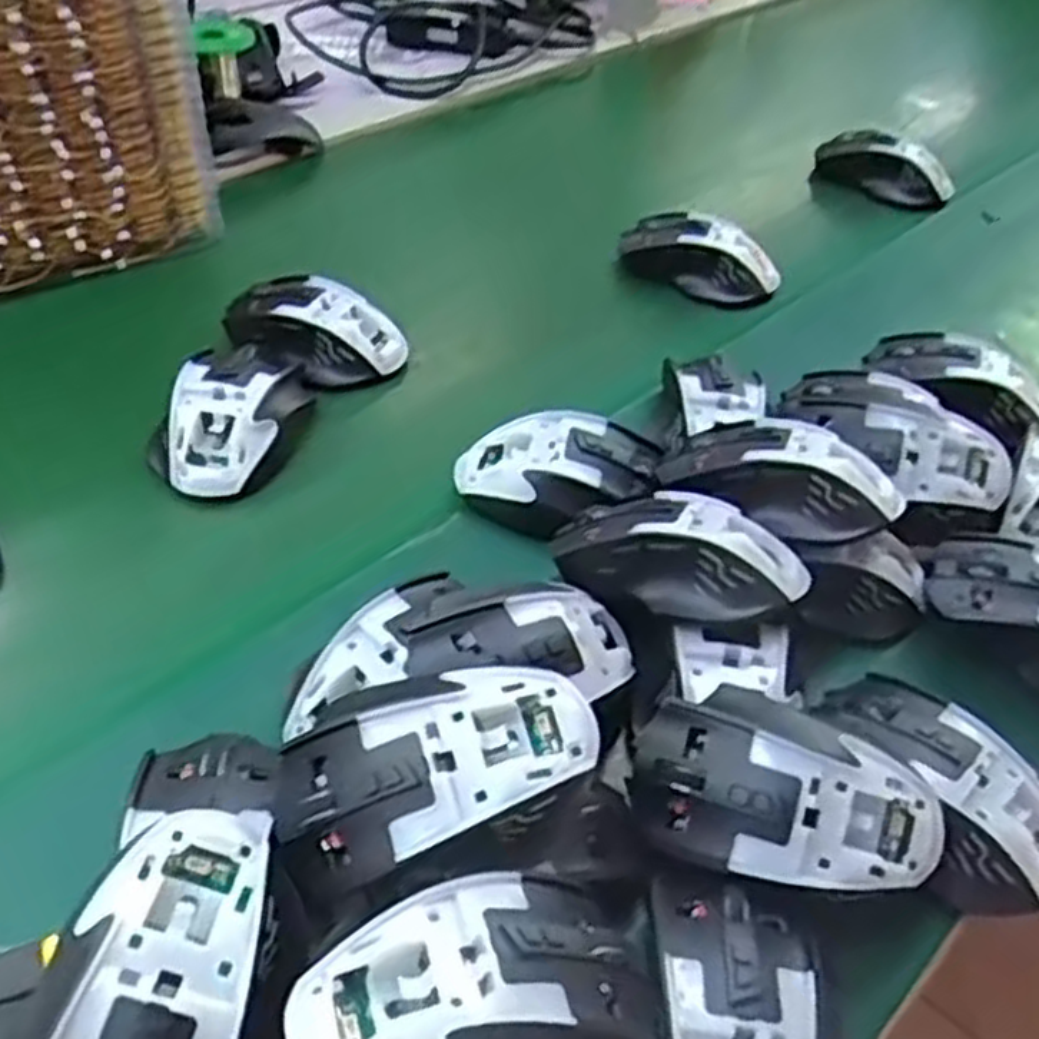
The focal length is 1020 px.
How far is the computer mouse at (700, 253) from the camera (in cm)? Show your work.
Opposite edges: (628, 228), (779, 288)
True span ≈ 12.1 cm
Apparent span = sqrt((779 - 628)^2 + (288 - 228)^2) = 162 px
Depth = focal length * true span / apparent span = 1020 * 12.1 / 162 = 76.2 cm
